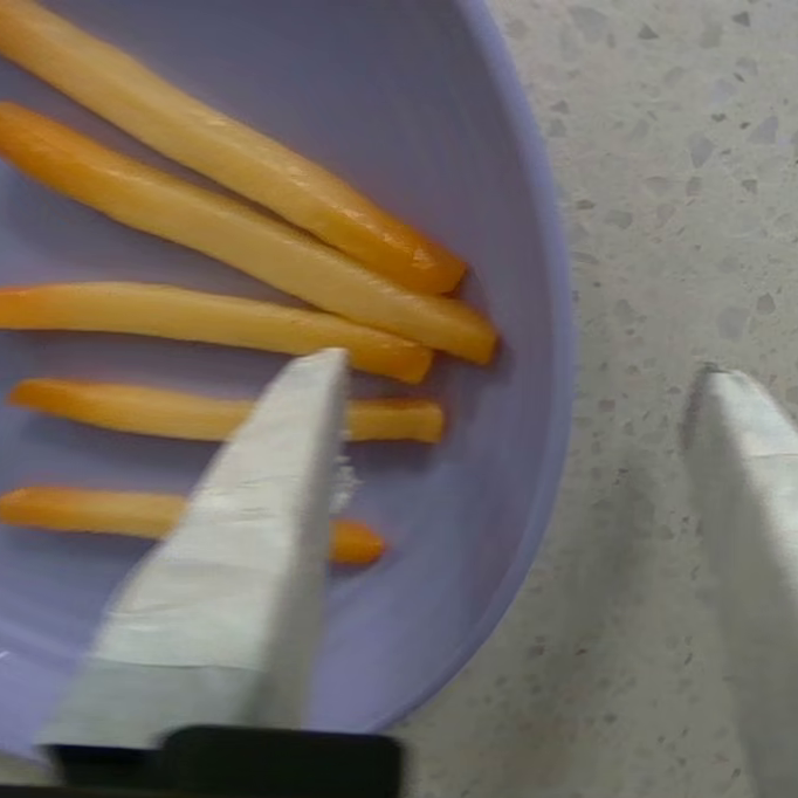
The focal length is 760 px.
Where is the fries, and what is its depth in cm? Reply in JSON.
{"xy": [219, 239], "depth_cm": 14.0}
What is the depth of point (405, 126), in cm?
12.8
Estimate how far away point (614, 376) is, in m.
0.136
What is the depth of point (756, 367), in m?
0.131
